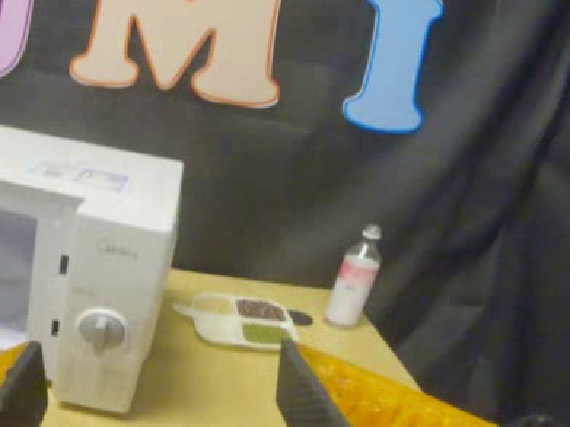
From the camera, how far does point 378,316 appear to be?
97.6 centimetres

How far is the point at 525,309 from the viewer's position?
35.08 inches

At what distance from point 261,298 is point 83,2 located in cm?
67.8

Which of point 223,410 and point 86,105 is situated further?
point 86,105

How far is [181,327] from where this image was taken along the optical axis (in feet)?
2.228

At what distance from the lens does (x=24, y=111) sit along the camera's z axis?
0.699 metres

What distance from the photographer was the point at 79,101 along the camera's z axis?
0.723 meters

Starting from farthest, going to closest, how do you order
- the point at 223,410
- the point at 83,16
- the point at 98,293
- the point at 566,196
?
the point at 566,196 → the point at 83,16 → the point at 223,410 → the point at 98,293

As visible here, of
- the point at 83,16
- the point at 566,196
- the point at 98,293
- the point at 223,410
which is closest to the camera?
the point at 98,293

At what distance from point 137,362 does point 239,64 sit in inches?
23.08

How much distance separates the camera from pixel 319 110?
0.825 metres

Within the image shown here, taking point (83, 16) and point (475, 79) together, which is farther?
point (475, 79)

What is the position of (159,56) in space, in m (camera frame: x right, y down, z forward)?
(-0.207, -0.304, 0.734)

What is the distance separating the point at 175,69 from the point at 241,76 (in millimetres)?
116

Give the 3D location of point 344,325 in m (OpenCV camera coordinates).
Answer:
(0.114, 0.226, 0.813)

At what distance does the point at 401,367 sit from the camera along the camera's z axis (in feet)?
2.315

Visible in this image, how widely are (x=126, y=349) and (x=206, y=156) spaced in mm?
487

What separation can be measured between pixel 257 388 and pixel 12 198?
0.409m

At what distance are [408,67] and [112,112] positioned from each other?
55.6 cm

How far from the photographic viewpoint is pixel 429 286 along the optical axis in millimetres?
989

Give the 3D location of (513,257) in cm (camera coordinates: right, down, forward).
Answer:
(51.2, 12.3, 94.5)

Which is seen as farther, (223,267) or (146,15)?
(223,267)

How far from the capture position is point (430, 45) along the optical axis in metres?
0.825
